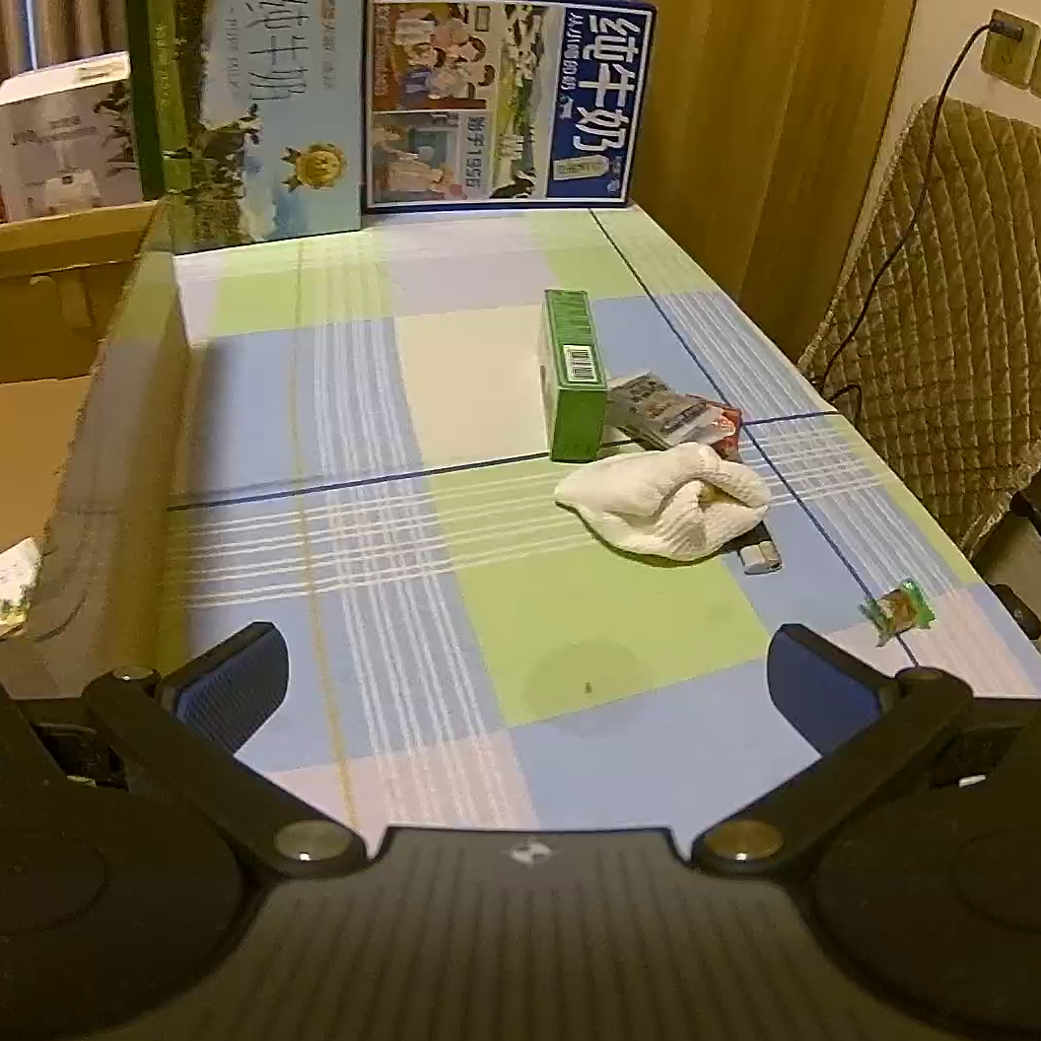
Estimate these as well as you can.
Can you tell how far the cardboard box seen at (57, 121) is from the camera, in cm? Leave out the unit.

48.3

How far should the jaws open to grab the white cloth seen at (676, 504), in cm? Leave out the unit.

6.0

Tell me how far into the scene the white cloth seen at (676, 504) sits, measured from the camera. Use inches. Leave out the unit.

15.2

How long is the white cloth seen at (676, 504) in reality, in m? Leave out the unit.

0.105

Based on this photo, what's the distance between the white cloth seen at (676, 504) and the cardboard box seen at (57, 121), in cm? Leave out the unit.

57.6

